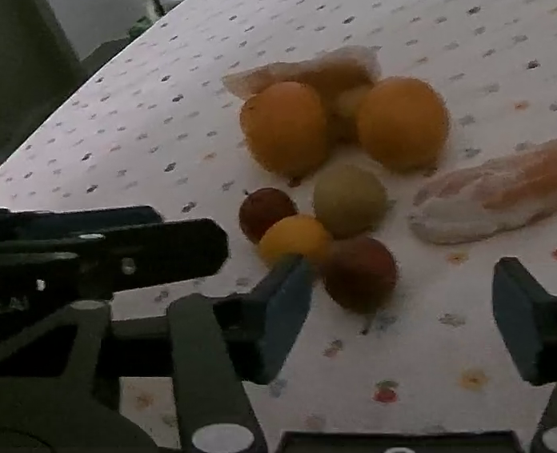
more distant of the point at [450, 322] / the point at [3, 51] = point at [3, 51]
the point at [246, 19] camera distance (cm) = 45.0
deeper object, the point at [425, 408] vs the point at [248, 12] = point at [248, 12]
